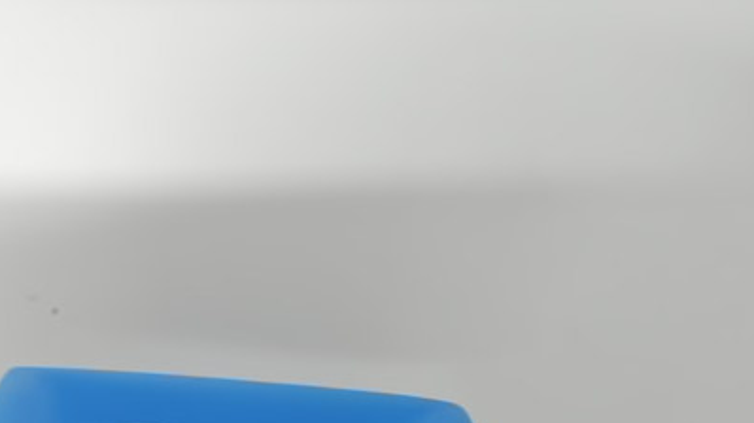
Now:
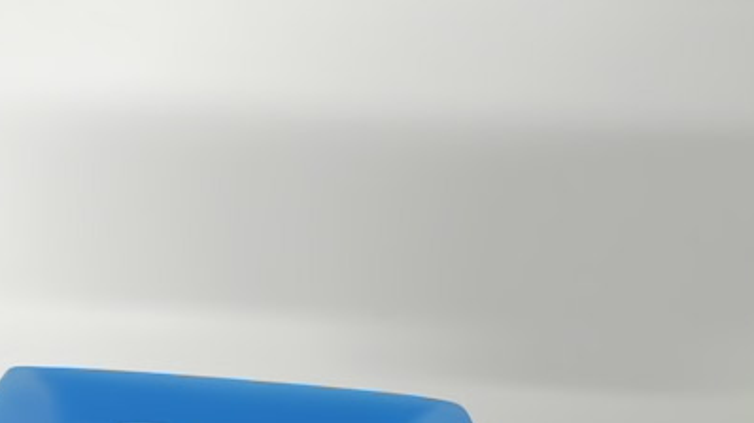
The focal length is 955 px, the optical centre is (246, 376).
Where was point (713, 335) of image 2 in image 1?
out of view
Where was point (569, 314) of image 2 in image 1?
out of view
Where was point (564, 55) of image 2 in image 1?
out of view
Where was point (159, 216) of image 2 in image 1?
out of view
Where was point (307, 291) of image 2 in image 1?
out of view
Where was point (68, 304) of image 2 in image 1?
out of view
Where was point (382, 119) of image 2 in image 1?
out of view
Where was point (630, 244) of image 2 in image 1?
out of view
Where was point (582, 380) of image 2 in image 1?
out of view
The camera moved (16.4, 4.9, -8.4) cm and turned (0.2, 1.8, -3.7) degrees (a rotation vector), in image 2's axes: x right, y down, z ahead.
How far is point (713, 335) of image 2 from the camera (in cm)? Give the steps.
In image 1: out of view, so can't triangulate
Estimated depth ≈ 24.2 cm
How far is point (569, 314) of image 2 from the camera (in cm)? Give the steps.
In image 1: out of view, so can't triangulate
Estimated depth ≈ 24.0 cm
